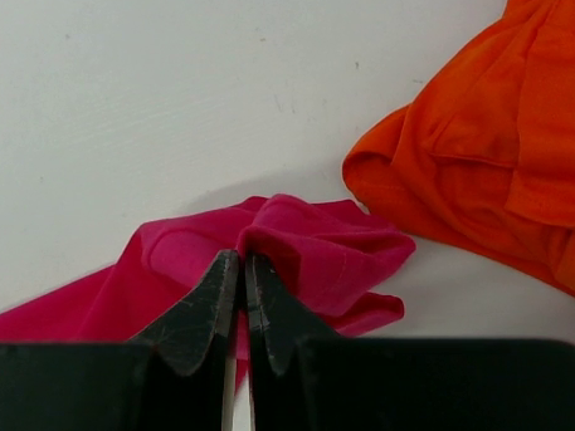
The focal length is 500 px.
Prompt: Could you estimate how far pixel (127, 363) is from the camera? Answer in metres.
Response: 0.032 metres

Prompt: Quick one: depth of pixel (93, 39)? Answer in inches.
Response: 15.9 inches

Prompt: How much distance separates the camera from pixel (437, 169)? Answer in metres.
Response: 0.302 metres

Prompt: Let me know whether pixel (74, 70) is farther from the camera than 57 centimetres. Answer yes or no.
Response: No

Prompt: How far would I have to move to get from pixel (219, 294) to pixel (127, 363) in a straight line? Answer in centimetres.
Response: 7.2 centimetres

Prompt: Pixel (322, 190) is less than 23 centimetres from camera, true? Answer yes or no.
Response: No

